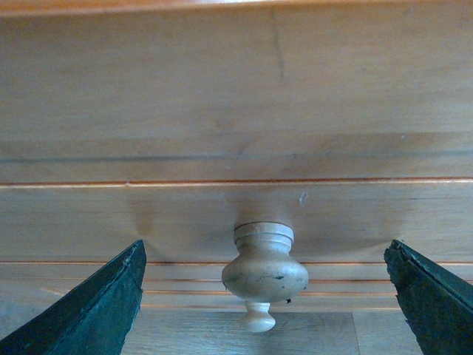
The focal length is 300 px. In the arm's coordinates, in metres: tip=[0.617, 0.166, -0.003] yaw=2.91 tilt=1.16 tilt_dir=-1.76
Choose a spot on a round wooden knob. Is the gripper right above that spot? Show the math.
Round wooden knob: pixel (264, 270)
Where the gripper would land: (260, 247)
Error right in the picture ≈ 0.001 m
Error up in the picture ≈ -0.015 m
Picture right, in the arm's axes = (cos(yaw), sin(yaw)) = (cos(2.91), sin(2.91)) = (-0.973, 0.230)
Picture up, in the arm's axes = (-sin(yaw), cos(yaw)) = (-0.230, -0.973)
Move = error right · picture right + error up · picture up = 0.001 · (-0.973, 0.230) + (-0.015) · (-0.230, -0.973) = (0.002, 0.015) m
Target = tip + move = (0.617, 0.166) + (0.002, 0.015) = (0.619, 0.181) m
Length of the move = √(0.002² + 0.015²) = 0.015 m
Lined up (within 0.02 m)? 0.015 < 0.02, so yes
